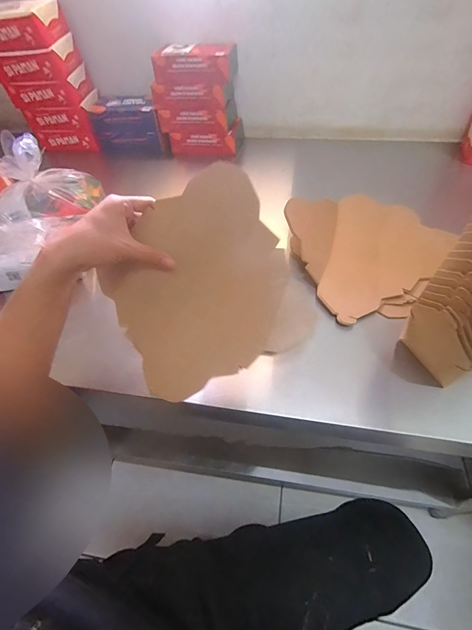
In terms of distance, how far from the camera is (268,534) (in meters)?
0.53

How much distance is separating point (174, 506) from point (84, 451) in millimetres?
409

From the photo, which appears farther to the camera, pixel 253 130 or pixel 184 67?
pixel 253 130

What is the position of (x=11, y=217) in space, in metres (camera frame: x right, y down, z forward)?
(-0.423, -0.183, 0.605)

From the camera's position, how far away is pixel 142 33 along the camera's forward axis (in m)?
0.78

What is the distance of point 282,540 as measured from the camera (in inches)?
19.82

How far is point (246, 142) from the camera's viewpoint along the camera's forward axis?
93.9cm

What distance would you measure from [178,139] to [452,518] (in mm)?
1378

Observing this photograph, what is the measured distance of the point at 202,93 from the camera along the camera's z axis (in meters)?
0.74

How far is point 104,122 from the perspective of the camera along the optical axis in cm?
83.8

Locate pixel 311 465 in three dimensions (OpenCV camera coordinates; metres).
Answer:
(0.231, 0.459, 0.979)

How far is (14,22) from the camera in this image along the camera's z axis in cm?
65.7

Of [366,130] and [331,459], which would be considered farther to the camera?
[331,459]

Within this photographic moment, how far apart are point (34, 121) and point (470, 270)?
41.34 inches

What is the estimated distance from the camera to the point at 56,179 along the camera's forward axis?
2.028 ft

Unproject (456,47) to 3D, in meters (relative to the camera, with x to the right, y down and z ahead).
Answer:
(0.486, -0.589, 0.709)

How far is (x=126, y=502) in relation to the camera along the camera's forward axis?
3.519ft

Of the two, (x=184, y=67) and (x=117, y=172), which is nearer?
(x=184, y=67)

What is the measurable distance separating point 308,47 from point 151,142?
448 millimetres

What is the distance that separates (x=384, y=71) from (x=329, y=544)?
3.211ft

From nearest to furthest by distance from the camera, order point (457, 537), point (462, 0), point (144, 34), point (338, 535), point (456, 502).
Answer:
point (338, 535) < point (462, 0) < point (144, 34) < point (456, 502) < point (457, 537)

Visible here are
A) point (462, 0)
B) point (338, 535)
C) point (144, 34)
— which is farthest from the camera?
point (144, 34)
